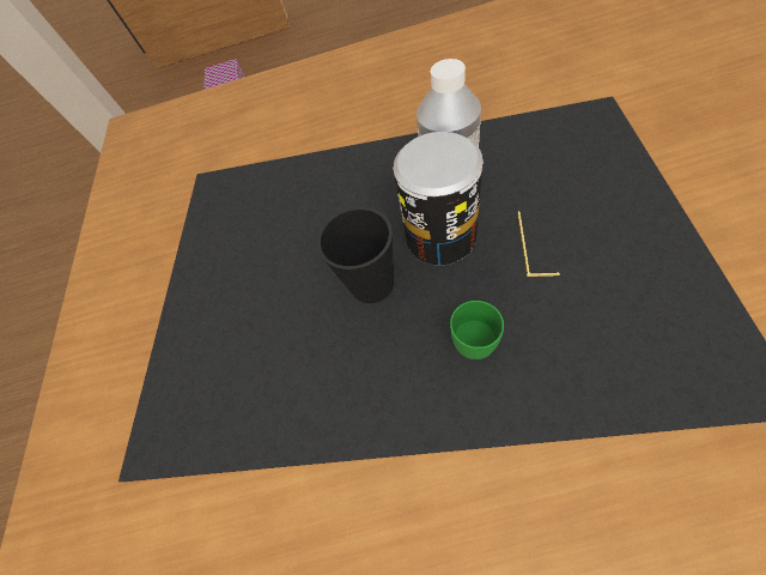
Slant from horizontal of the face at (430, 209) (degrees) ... 90
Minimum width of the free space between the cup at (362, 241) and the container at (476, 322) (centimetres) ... 6.9
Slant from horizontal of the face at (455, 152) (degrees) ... 0
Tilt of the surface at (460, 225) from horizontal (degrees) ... 90
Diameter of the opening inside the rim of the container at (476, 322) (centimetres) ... 4.1
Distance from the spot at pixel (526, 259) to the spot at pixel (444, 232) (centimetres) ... 9.6
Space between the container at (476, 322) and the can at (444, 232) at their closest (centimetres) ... 6.1
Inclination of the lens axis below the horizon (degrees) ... 59
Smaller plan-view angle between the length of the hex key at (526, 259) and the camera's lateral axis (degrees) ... 87
